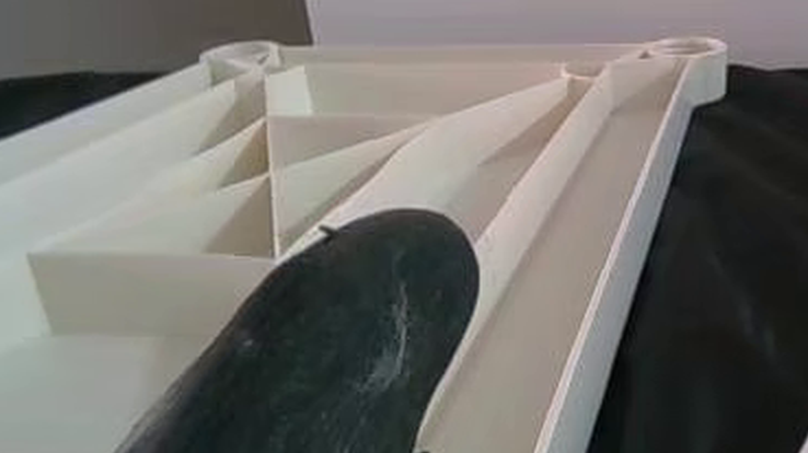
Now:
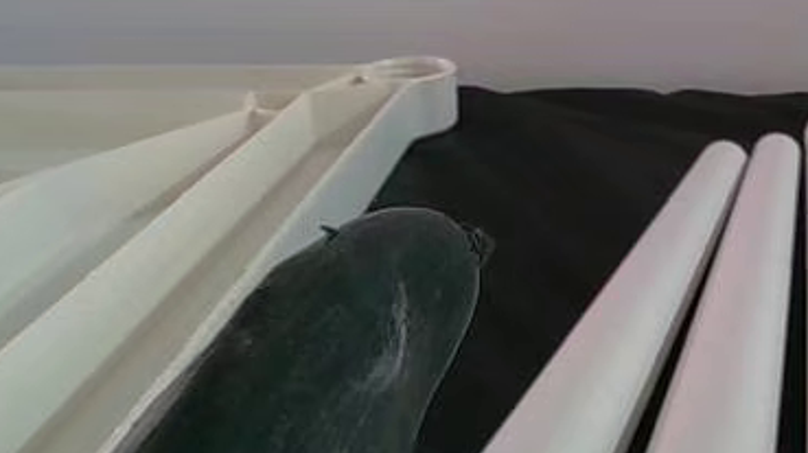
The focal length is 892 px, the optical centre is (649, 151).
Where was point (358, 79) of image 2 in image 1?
[645, 55]
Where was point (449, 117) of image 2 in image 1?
[720, 89]
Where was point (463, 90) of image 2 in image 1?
[732, 68]
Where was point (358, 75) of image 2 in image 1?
[644, 51]
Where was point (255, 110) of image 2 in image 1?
[573, 77]
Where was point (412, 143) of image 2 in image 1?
[694, 110]
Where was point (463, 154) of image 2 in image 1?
[748, 119]
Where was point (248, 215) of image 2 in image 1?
[594, 159]
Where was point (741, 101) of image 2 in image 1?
out of view
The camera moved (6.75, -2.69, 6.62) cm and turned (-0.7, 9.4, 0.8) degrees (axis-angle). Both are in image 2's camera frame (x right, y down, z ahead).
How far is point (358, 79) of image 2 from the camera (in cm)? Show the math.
Match in image 1: (645, 55)
Lens distortion: small
Without the rotation = (645, 55) rotated by (0.7, -9.4, -0.8) degrees = (496, 44)
Shift in x = 496 - 358 = 138 px
Pixels from centre = 496 - 649 = -153 px
Depth = (focal length * move right - pixels from centre * move ahead) / shift = (892 * 6.75 - (-153) * 6.62) / 138 = (6021 - (-1012.86)) / 138 = 7033.86 / 138 = 51.0 cm
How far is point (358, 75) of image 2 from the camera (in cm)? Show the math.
Match in image 1: (644, 51)
Lens distortion: small
Without the rotation = (644, 51) rotated by (0.7, -9.4, -0.8) degrees = (495, 39)
Shift in x = 495 - 358 = 137 px
Pixels from centre = 495 - 649 = -154 px
Depth = (focal length * move right - pixels from centre * move ahead) / shift = (892 * 6.75 - (-154) * 6.62) / 137 = (6021 - (-1019.48)) / 137 = 7040.48 / 137 = 51.4 cm
